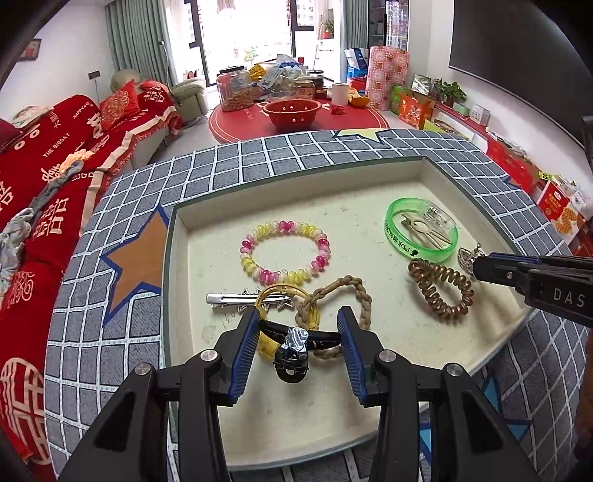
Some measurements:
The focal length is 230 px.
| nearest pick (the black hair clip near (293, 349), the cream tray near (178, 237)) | the black hair clip |
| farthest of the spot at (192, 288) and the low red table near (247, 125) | the low red table near (247, 125) |
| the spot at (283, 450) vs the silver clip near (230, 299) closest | the spot at (283, 450) |
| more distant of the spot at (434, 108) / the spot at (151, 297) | the spot at (434, 108) |
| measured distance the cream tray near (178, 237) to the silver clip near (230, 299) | 81 millimetres |
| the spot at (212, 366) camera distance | 69 millimetres |
